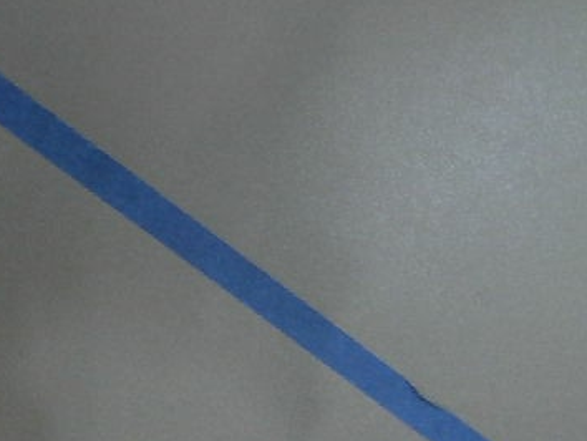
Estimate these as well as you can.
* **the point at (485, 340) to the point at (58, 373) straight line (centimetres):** 12.2
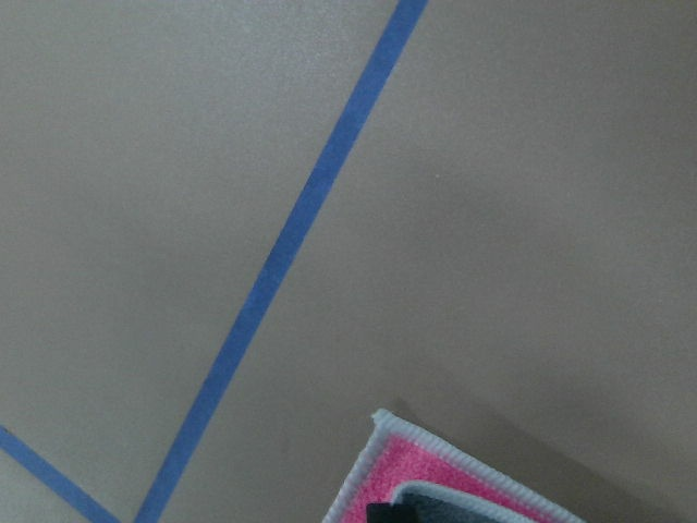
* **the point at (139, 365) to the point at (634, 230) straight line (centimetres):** 20.5
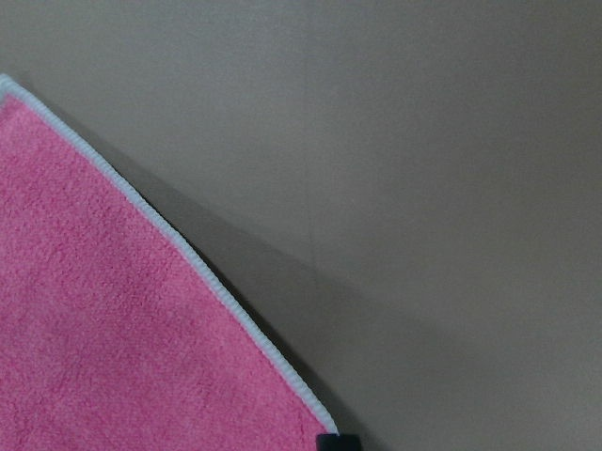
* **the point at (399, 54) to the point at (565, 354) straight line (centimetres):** 14.5
